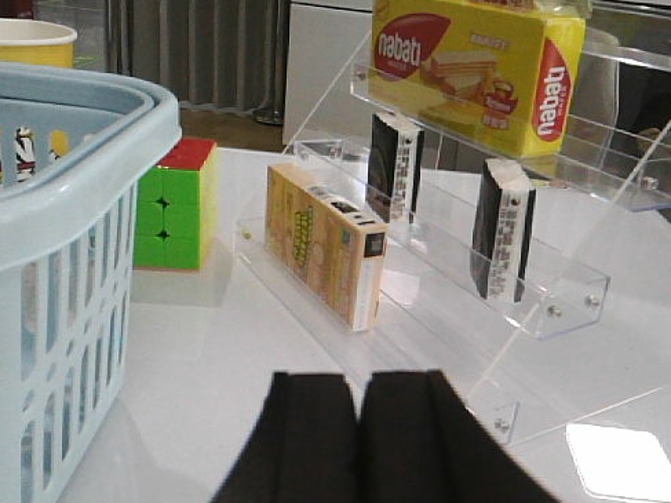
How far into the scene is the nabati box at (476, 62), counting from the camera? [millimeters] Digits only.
472
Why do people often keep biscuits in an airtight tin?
It keeps moisture out so the biscuits stay crisp for longer.
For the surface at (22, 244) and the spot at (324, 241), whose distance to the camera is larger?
spot at (324, 241)
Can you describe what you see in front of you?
A clear tiered rack holds a yellow and red nabati wafer box at the top, with smaller boxes on the lower tiers. To the left are a pale blue slotted basket and a puzzle cube showing green and red sides. The dark tips of my gripper are at the bottom of the view.
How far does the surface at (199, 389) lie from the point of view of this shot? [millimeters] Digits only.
434
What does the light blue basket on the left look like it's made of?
Plastic
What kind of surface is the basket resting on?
A smooth white tabletop
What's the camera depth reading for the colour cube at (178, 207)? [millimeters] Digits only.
549
